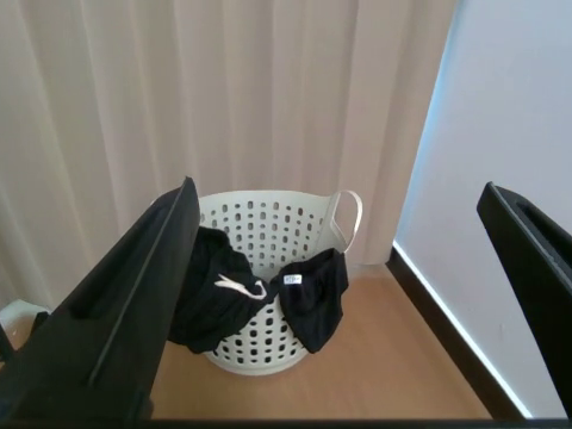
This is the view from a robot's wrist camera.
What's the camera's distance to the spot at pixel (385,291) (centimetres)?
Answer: I'd say 122.3 cm.
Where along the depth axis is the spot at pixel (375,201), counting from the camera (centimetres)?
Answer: It's roughly 114.3 cm from the lens.
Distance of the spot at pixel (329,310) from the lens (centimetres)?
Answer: It's 75.2 cm away.
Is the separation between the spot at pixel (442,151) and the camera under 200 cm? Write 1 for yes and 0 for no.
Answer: 1
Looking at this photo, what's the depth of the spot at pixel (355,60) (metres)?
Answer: I'd estimate 0.875 m.
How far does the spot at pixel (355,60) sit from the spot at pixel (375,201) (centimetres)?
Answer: Estimated: 42.7 cm.
